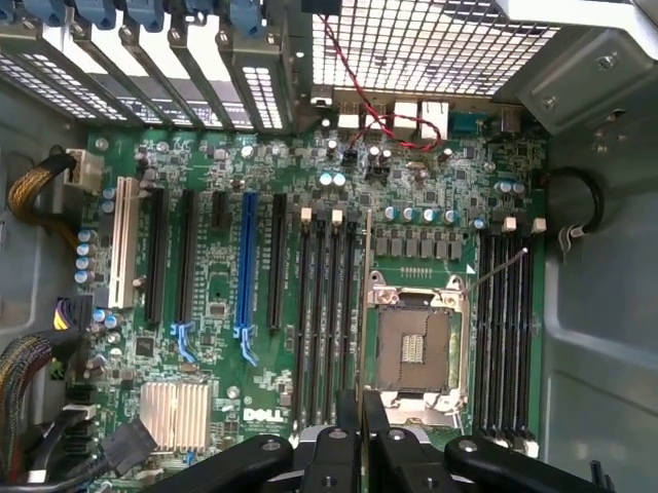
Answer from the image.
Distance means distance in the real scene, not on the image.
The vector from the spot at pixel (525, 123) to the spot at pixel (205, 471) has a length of 0.29 meters.
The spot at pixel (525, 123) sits 0.28 meters from the camera.
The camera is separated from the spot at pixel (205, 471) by 0.09 meters.
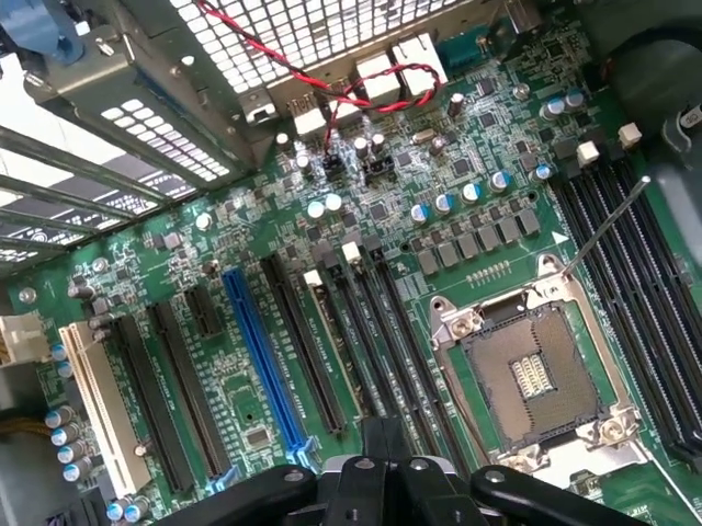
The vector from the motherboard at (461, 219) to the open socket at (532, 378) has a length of 0.08 meters.
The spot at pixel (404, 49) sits 0.19 meters from the camera.
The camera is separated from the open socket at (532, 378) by 0.21 meters.
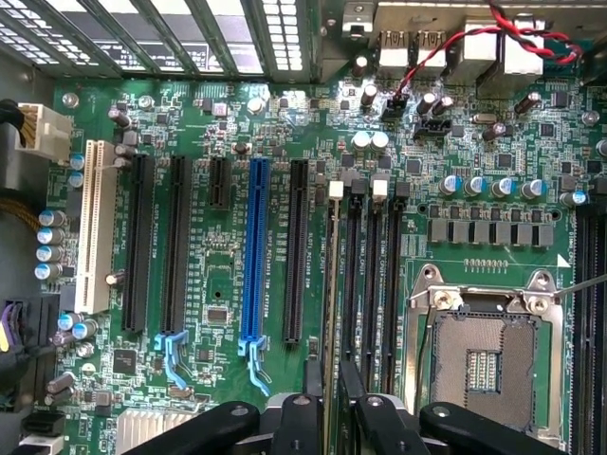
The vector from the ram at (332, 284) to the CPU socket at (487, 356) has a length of 0.09 meters.
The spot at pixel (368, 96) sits 0.18 meters from the camera.
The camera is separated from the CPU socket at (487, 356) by 0.18 meters.
